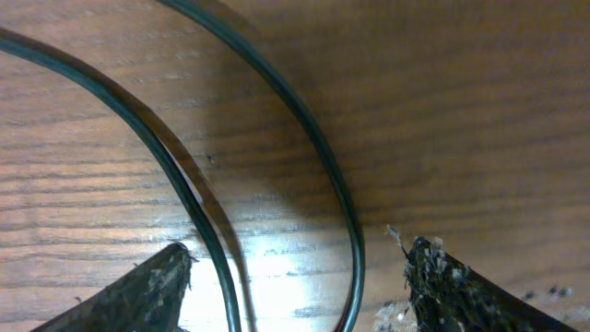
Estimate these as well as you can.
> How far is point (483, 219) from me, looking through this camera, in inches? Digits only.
4.3
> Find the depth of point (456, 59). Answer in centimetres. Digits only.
10.0
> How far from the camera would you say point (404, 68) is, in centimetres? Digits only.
10.1
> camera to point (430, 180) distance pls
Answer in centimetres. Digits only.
10.7
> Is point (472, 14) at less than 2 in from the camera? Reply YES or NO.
NO.
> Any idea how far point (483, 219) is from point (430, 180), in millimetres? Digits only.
25
